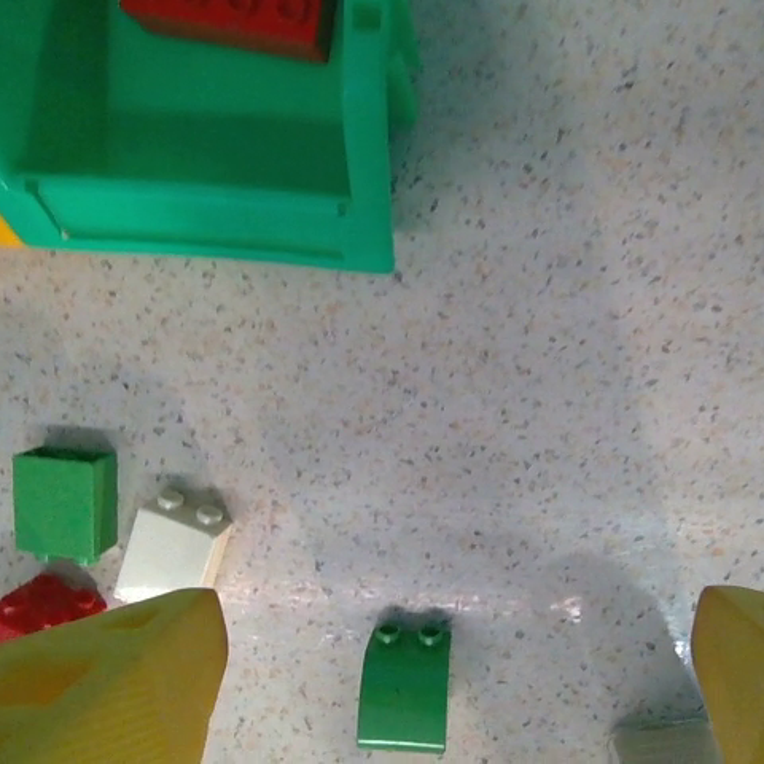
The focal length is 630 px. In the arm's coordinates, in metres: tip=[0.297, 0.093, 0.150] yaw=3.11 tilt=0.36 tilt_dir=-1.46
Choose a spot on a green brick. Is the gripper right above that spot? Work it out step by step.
Green brick: at (406, 685)
Where the gripper would land: (475, 442)
Gap right in the picture ≈ -0.025 m
Gap up in the picture ≈ -0.085 m
Picture right, in the arm's axes = (cos(yaw), sin(yaw)) = (cos(3.11), sin(3.11)) = (-1.000, 0.032)
Picture up, in the arm's axes = (-sin(yaw), cos(yaw)) = (-0.032, -1.000)
Move = gap right * picture right + gap up * picture up = -0.025 * (-1.000, 0.032) + (-0.085) * (-0.032, -1.000) = (0.028, 0.084) m
New position = tip + move = (0.297, 0.093) + (0.028, 0.084) = (0.325, 0.177) m
Length of the move = sqrt(0.028^2 + 0.084^2) = 0.089 m
Lined up (within 0.02 m)? 0.089 >= 0.02, so no
